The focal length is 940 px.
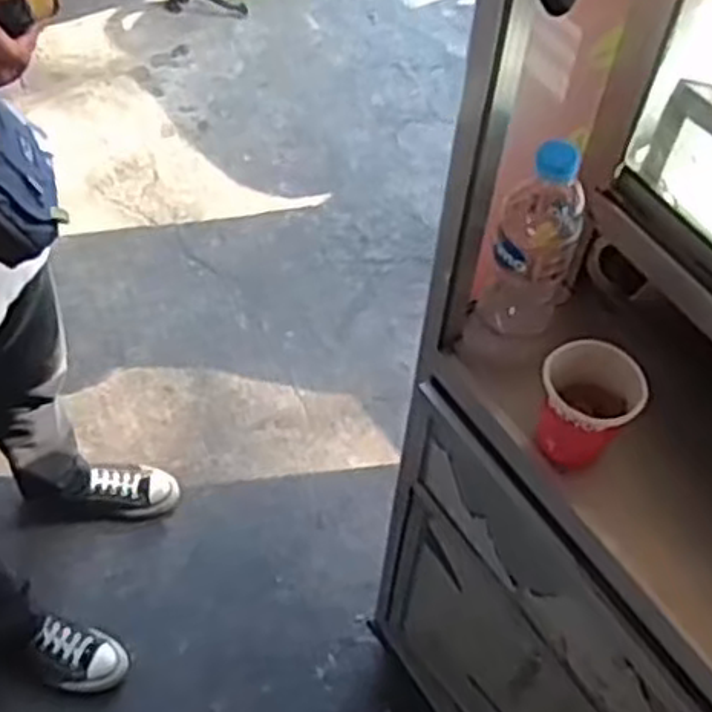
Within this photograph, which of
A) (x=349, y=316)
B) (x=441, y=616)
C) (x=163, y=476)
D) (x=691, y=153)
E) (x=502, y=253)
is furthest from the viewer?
(x=349, y=316)

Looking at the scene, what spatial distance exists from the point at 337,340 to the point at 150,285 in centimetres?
39.0

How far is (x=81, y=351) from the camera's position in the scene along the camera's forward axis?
183.9 cm

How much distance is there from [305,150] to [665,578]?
1555 mm

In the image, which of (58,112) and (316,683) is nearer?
(316,683)

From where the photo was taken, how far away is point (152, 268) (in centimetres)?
190.0

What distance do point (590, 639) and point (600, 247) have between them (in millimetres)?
350

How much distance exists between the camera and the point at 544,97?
81.2 cm

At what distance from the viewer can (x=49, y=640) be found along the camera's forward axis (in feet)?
4.799

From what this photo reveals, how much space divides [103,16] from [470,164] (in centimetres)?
193.5

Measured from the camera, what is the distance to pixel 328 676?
5.018 feet

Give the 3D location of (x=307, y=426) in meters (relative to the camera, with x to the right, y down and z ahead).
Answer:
(-0.093, 0.133, 1.781)

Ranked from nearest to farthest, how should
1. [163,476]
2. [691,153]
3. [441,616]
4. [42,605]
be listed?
[691,153], [441,616], [42,605], [163,476]

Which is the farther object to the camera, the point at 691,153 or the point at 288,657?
the point at 288,657

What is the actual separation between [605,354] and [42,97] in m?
1.846

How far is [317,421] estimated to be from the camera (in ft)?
5.858

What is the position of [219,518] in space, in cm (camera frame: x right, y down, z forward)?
(-24.3, 28.9, 167.8)

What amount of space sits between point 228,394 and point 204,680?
1.746 feet

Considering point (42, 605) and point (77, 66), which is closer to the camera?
point (42, 605)

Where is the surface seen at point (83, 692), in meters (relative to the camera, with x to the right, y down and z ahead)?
(-0.429, 0.530, 1.476)

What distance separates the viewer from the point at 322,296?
1938 mm

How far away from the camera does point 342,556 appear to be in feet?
5.395

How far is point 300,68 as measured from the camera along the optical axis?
2258 mm
